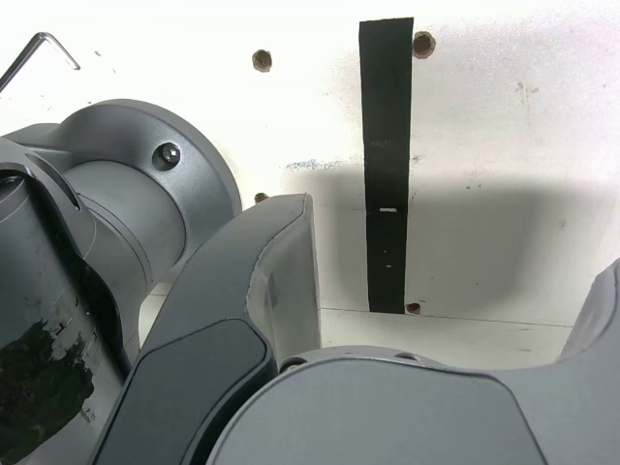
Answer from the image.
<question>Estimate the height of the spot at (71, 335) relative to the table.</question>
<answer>The spot at (71, 335) is 9.7cm above the table.</answer>
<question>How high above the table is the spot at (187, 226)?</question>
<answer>Relative to the table, the height of the spot at (187, 226) is 2.2cm.</answer>
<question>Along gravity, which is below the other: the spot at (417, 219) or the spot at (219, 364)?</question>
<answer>The one that's lower is the spot at (417, 219).</answer>
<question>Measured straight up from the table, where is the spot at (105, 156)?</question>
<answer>Relative to the table, the height of the spot at (105, 156) is 2.5cm.</answer>
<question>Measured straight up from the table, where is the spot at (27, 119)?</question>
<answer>Relative to the table, the height of the spot at (27, 119) is 0.0cm.</answer>
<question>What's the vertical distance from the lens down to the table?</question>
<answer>The camera is 16.3cm above the table.</answer>
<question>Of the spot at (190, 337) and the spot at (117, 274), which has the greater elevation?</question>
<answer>Of the spot at (190, 337) and the spot at (117, 274), the spot at (190, 337) is higher.</answer>
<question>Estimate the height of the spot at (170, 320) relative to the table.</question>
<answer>Measured up from the table, the spot at (170, 320) is at 11.6cm.</answer>
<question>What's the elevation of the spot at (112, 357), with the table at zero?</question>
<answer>Measured up from the table, the spot at (112, 357) is at 8.6cm.</answer>
